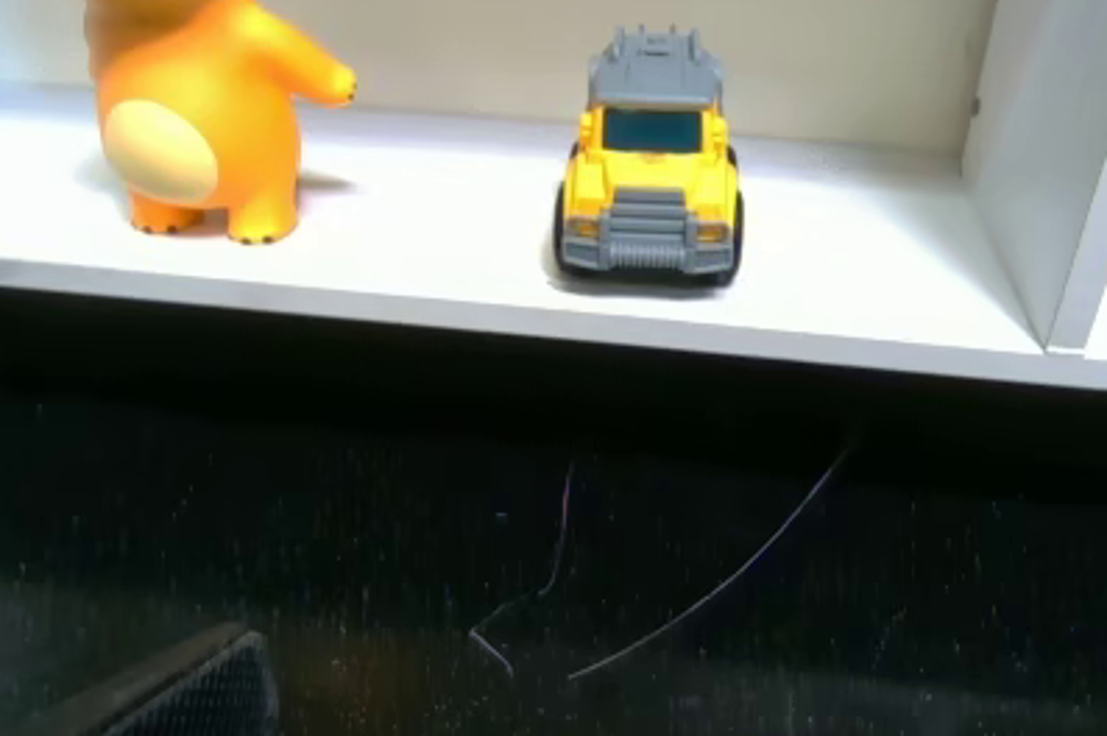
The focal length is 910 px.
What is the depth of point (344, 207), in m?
0.365
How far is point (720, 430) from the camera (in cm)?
40.6
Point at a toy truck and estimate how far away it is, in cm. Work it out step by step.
Location: (648, 193)
Opposite edges: (575, 147), (733, 161)
Size in the image = sqrt((733 - 575)^2 + (161 - 147)^2) = 159 px
True size ≈ 5.2 cm
Depth = focal length * true size / size in the image = 910 * 5.2 / 159 = 29.8 cm
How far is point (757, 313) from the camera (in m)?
0.305
